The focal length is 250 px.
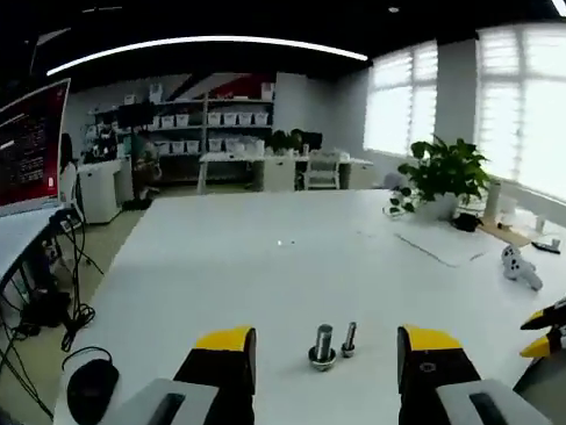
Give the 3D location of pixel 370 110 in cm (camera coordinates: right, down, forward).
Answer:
(148.5, -182.5, 390.2)

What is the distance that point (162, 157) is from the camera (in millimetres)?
4871

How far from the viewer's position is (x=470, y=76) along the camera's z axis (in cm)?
183.2

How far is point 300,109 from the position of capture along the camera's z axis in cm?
529.4

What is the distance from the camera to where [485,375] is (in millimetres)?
200

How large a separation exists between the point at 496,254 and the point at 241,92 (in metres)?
5.52

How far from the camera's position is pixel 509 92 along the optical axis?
1.42 meters

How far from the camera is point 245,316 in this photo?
37.6 cm

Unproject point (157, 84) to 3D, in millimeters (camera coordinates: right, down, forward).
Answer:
(-3004, -2910, 4574)

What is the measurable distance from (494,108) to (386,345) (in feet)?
8.85

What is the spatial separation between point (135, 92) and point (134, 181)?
2676mm

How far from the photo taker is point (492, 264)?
19.85 inches

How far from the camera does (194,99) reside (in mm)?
4832

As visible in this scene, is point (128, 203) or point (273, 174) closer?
point (273, 174)

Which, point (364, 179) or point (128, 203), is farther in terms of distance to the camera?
point (128, 203)

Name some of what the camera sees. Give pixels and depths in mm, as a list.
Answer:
- white table [285, 286]: 466 mm
- larger stud [322, 347]: 269 mm
- smaller stud [349, 341]: 286 mm

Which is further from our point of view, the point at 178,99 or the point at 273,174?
the point at 178,99

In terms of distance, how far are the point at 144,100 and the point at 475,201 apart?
6.12 metres
